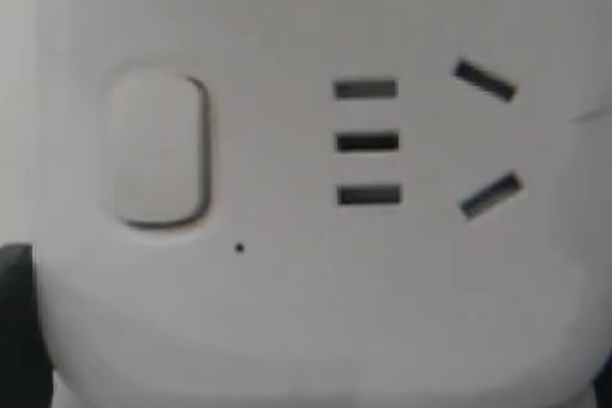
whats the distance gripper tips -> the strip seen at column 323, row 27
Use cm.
The strip seen at column 323, row 27 is located 4.2 cm from the end effector's fingertips.
